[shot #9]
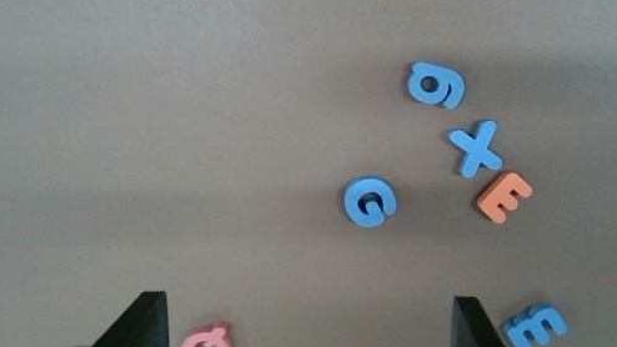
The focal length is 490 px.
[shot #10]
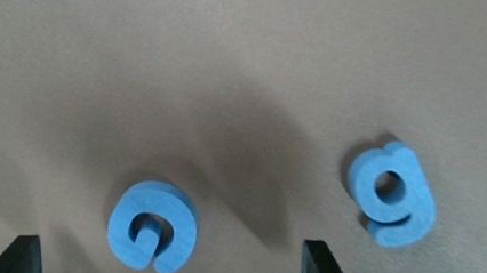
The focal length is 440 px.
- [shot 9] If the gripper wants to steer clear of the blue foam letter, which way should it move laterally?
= left
